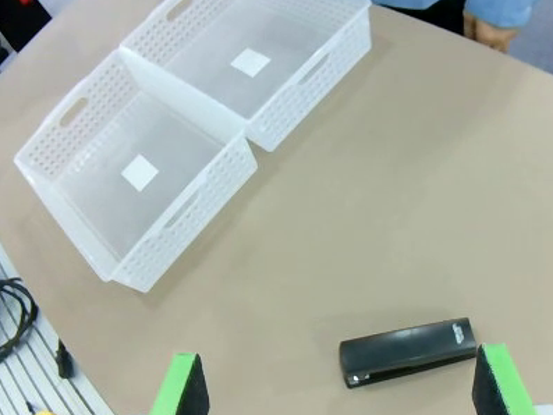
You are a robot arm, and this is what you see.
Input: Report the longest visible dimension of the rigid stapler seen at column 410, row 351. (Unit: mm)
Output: 114 mm
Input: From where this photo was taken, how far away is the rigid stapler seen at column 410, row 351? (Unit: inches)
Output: 15.8 in
